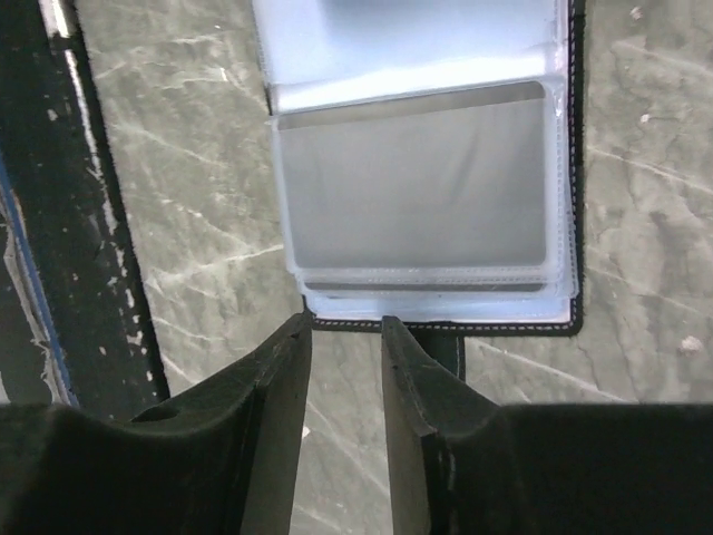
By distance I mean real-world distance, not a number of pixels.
**what is distance between the spot at (482,45) and the spot at (250,359)
No need to be exact.**
11 centimetres.

**The spot at (538,204) is how far from the camera? No need to be exact.**
14 centimetres.

**Along the viewing direction, how far away is the spot at (306,475)? No need to be exact.**
23 centimetres.

**quick q: the spot at (482,45) under 30 centimetres from the cam?**
Yes.

**I want the one farther from the camera, the spot at (250,359) or the spot at (596,366).**
The spot at (596,366).

**How far is the spot at (9,97) from where the picture was taken? No need to be exact.**
22 centimetres.

